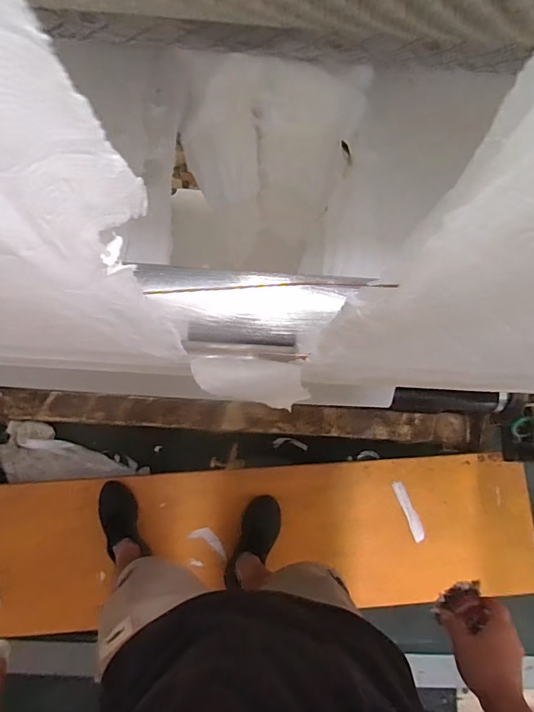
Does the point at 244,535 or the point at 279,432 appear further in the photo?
the point at 279,432

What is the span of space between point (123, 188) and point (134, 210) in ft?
0.05

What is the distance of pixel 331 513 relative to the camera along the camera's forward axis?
1373mm

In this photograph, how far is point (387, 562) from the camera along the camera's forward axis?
135.2 centimetres

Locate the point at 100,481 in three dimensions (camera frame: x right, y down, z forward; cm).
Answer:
(-54.3, 40.9, 141.2)

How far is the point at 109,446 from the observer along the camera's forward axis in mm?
1595

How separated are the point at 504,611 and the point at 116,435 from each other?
1314 millimetres

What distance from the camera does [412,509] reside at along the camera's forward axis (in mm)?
1394

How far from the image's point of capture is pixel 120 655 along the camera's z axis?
2.009 ft

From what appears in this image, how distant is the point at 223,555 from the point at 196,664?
970 mm

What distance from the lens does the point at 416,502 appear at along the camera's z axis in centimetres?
140.2

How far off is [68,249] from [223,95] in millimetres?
346

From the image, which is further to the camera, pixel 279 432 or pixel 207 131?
pixel 279 432

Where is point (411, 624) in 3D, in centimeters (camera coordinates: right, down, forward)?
(41.9, 78.5, 129.8)

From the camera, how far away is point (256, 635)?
1.467 ft

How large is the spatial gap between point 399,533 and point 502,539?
12.57 inches

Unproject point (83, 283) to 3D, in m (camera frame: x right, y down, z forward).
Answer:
(-0.064, -0.025, 0.154)

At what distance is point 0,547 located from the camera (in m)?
1.31

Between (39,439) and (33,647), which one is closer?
(33,647)

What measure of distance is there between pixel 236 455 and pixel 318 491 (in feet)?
1.04

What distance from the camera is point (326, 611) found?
1.940ft

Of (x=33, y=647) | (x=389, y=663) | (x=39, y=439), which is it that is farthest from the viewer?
(x=39, y=439)

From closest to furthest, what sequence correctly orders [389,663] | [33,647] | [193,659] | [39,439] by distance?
1. [193,659]
2. [389,663]
3. [33,647]
4. [39,439]
